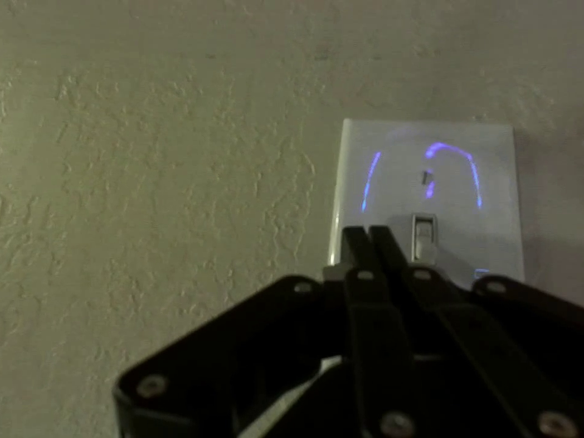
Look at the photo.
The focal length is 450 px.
- distance camera to the small toggle at pixel (424, 239): 8.0 in.
- the surface at (70, 351) z-depth: 7.8 in.
- the surface at (535, 47) depth from viewpoint: 9.2 in.
- the surface at (379, 261)/the surface at (175, 242) closer to camera: The surface at (379, 261).
- depth reading for the surface at (257, 236): 8.2 in.
- distance camera to the surface at (446, 215): 8.1 in.
- the surface at (117, 294) z-depth: 8.1 in.
- straight-line distance the surface at (175, 242) to the small toggle at pixel (424, 239): 4.6 in.
